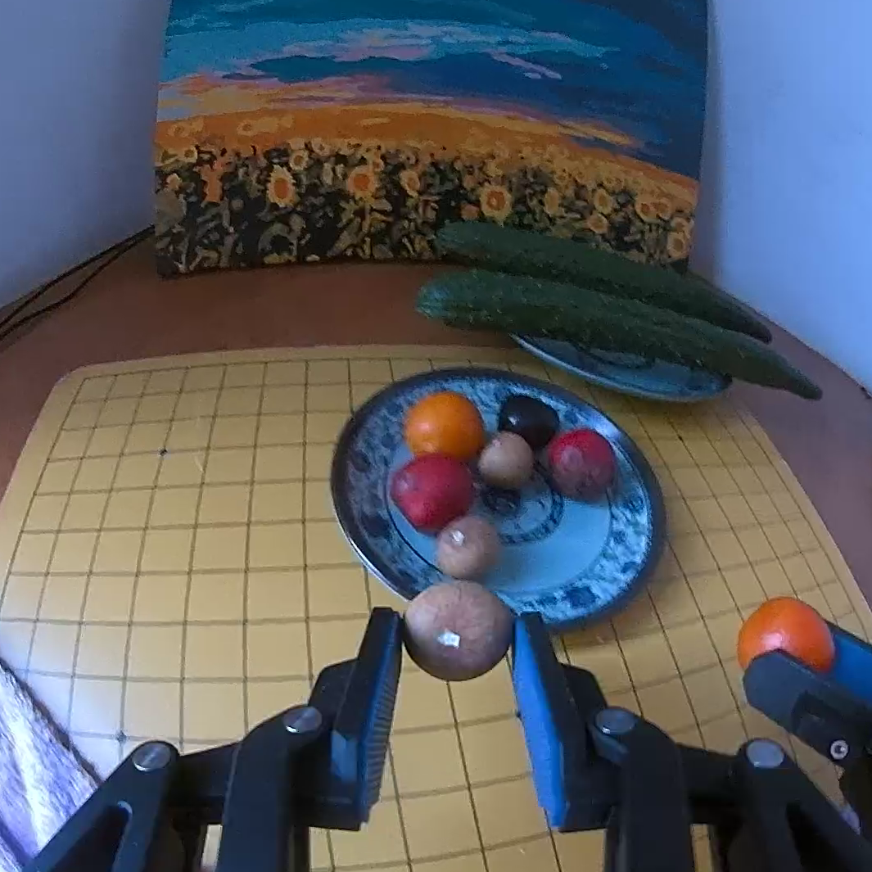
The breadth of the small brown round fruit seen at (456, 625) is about 1.0 inches.
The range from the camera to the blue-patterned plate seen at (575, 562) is 8.1 inches.
